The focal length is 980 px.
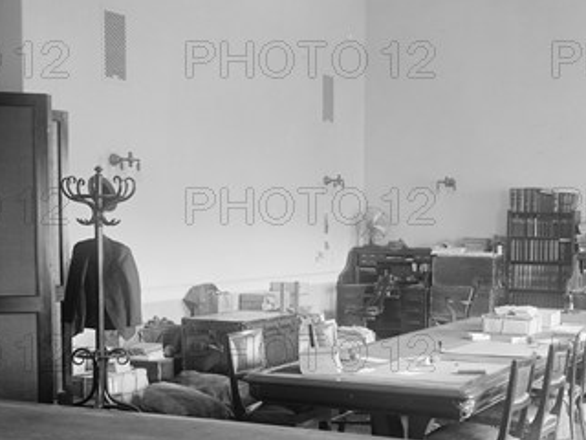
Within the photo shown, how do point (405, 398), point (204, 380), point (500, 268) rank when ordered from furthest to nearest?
point (500, 268)
point (204, 380)
point (405, 398)

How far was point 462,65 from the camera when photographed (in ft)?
41.2

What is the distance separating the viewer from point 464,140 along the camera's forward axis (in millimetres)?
12534

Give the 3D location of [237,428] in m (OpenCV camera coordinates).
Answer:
(-0.21, 0.78, 3.67)

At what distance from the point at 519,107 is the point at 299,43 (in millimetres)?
2829

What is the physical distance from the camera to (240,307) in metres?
10.1

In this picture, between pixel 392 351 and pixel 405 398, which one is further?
pixel 392 351

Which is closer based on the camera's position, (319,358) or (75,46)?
(319,358)

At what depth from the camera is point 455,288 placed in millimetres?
10585

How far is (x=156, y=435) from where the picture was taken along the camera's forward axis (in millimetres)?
3571

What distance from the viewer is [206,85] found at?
10.3 meters

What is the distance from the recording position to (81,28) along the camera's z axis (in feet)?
28.1

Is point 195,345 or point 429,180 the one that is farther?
point 429,180

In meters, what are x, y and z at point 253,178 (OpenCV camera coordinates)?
(-0.43, -0.45, 10.96)

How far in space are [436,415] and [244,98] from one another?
6.77 metres

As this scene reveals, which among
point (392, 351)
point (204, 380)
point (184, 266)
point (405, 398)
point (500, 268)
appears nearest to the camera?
point (405, 398)

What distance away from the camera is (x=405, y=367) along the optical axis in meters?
5.25

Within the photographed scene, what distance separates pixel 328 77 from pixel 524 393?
815 centimetres

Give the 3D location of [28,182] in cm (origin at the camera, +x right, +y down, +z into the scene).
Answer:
(-178, -25, 683)

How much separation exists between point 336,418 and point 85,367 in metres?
2.72

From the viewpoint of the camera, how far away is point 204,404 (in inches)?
253

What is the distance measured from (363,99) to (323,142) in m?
1.27

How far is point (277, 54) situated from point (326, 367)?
6.85 meters
